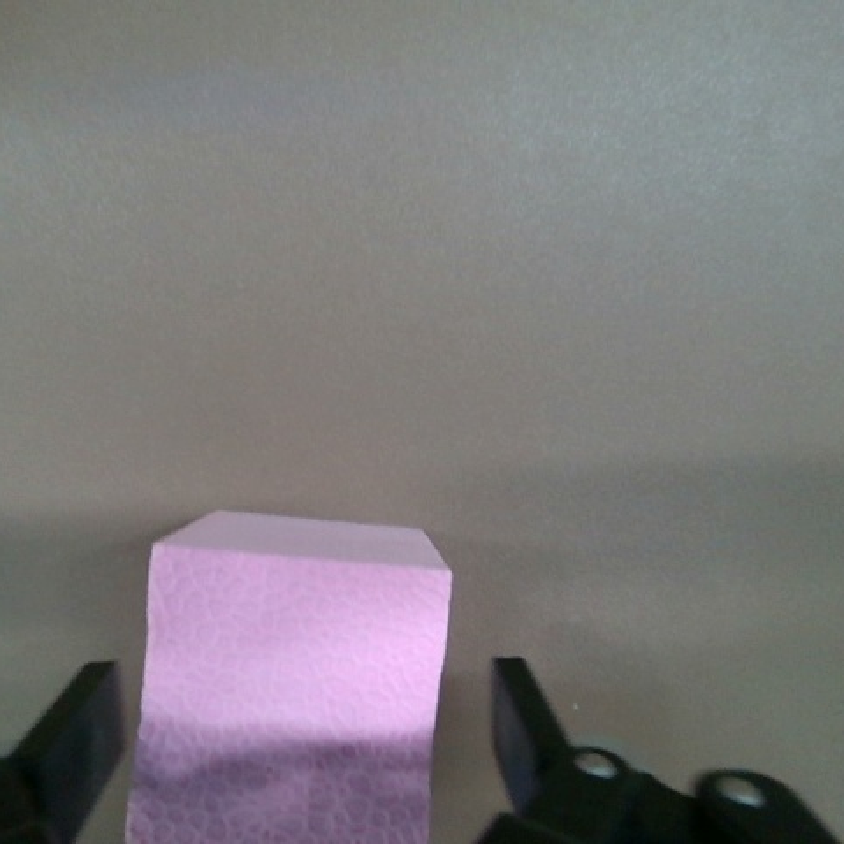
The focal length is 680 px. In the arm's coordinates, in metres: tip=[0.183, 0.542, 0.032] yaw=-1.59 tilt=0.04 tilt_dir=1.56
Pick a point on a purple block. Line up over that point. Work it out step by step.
Purple block: at (298, 632)
Going straight down, the gripper lands at: (309, 672)
Error right in the image ≈ 0.001 m
Error up in the image ≈ 0.021 m
Image right, in the arm's axes = (cos(yaw), sin(yaw)) = (cos(-1.59), sin(-1.59)) = (-0.019, -1.000)
Image up, in the arm's axes = (-sin(yaw), cos(yaw)) = (1.000, -0.019)
Move = error right · image right + error up · image up = 0.001 · (-0.019, -1.000) + 0.021 · (1.000, -0.019) = (0.021, -0.001) m
New position = tip + move = (0.183, 0.542) + (0.021, -0.001) = (0.204, 0.541) m
Length of the move = √(0.021² + (-0.001)²) = 0.021 m
Already lined up (within 0.02 m)? 0.021 ≥ 0.02, so no
